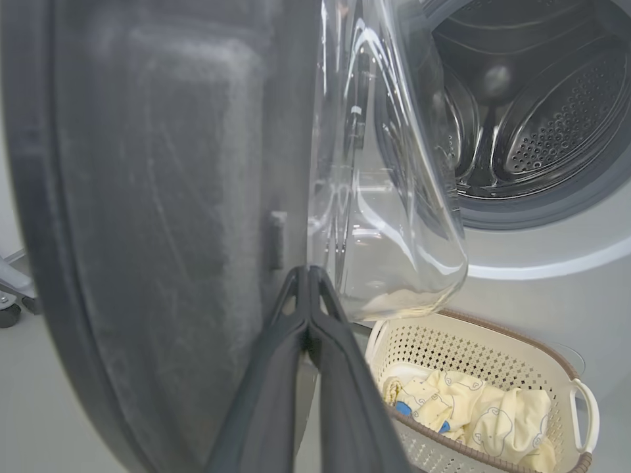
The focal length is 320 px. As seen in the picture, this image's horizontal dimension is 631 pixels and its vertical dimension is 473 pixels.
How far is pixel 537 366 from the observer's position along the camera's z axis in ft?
1.67

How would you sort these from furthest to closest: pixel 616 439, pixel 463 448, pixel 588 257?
1. pixel 616 439
2. pixel 588 257
3. pixel 463 448

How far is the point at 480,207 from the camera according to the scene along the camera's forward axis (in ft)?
1.57

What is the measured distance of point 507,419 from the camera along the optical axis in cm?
45.1

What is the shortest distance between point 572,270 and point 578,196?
4.27 inches

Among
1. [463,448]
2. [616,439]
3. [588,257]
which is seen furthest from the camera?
[616,439]

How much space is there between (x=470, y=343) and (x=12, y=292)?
989mm

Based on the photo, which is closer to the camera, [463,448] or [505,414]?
[463,448]

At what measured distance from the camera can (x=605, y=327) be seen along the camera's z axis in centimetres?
46.9

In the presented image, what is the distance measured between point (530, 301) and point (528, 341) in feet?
0.24

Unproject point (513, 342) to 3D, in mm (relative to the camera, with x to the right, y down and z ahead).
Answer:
(318, 172, 530)

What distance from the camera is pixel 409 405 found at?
0.48 m

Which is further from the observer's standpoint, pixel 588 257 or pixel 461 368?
pixel 461 368

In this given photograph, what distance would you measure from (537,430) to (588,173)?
0.34m

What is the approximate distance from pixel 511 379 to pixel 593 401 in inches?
5.17

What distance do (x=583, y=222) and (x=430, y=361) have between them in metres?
0.34

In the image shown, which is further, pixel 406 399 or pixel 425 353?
pixel 425 353

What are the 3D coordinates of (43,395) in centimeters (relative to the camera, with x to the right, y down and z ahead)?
(-48.8, 28.7, 55.7)

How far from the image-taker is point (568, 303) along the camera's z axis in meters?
0.47

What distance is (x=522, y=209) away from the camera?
45.0 centimetres

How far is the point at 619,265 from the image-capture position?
1.368 ft

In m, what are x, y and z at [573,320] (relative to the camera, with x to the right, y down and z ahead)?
(0.383, 0.126, 0.484)

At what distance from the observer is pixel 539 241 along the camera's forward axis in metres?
0.46
